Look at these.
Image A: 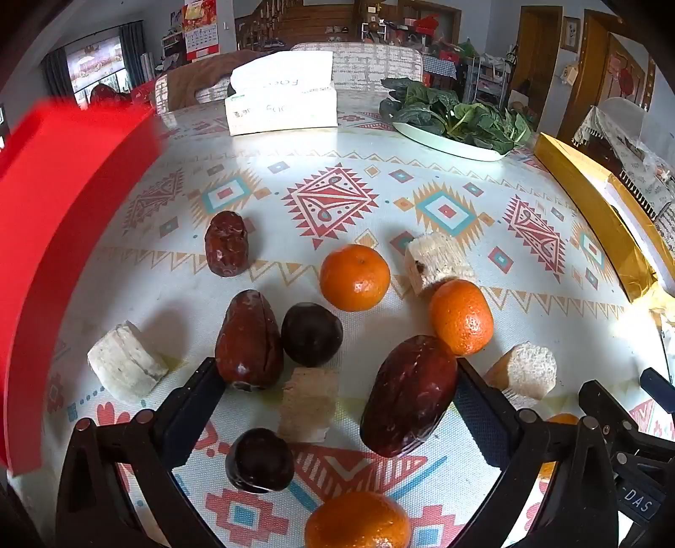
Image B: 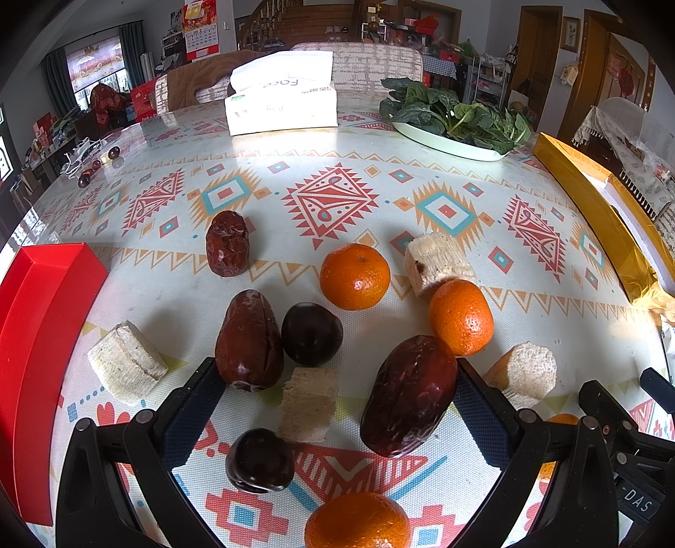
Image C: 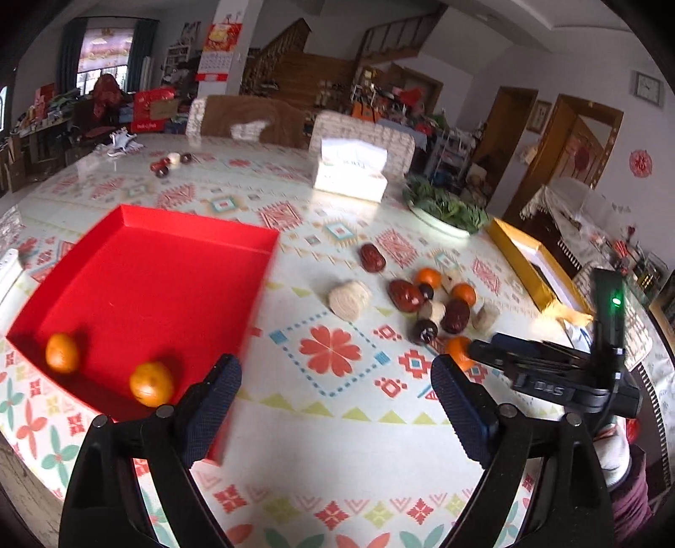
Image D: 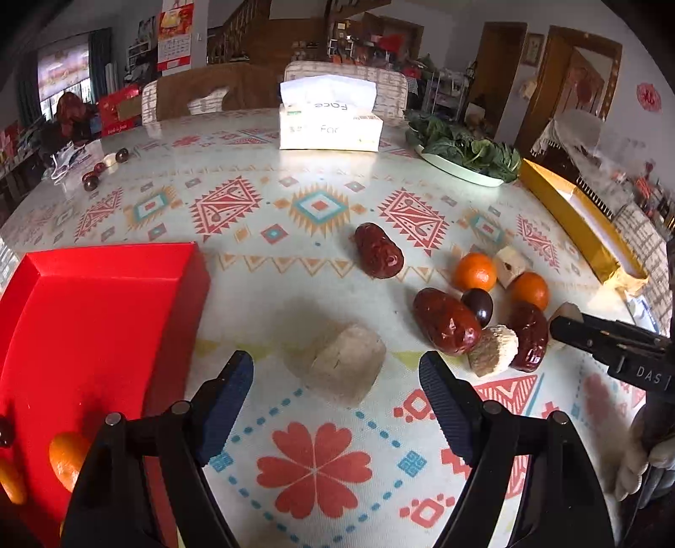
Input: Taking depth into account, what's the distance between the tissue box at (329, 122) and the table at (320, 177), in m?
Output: 0.093 m
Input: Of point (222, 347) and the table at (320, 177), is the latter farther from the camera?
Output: yes
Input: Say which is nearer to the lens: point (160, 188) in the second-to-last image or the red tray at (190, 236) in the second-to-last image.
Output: the red tray at (190, 236) in the second-to-last image
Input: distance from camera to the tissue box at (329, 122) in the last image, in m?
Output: 0.289 m
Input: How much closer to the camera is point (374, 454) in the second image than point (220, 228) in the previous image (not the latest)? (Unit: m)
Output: 0.179 m
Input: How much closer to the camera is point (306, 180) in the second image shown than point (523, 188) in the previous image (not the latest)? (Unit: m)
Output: 1.993 m
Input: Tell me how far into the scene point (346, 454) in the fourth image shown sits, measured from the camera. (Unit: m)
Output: 0.106 m
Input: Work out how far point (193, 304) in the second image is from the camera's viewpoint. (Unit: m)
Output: 0.134 m
